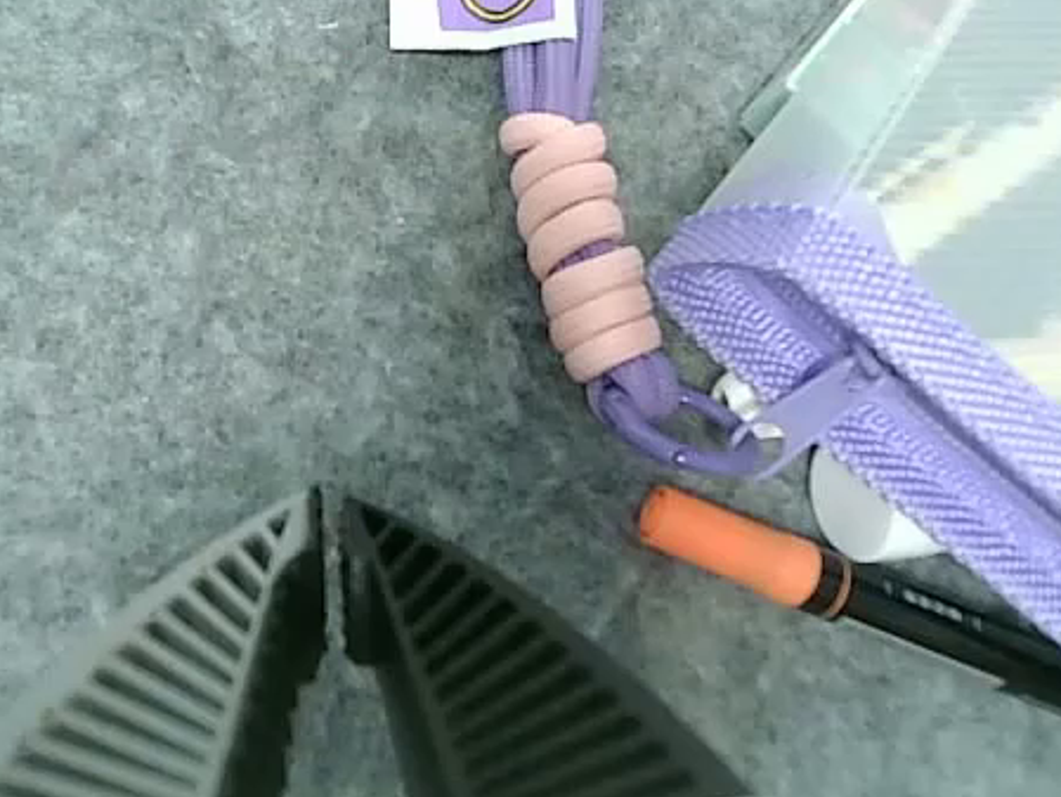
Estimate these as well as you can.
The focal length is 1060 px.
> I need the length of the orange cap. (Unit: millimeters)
27 mm
